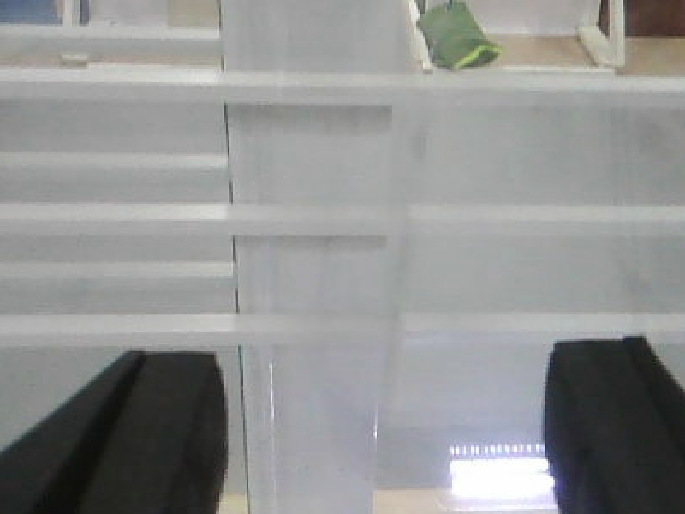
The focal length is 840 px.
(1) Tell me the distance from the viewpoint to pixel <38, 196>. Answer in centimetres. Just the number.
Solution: 41.3
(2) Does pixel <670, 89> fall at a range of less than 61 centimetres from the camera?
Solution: yes
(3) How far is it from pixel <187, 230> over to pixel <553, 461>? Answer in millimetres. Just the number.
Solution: 311
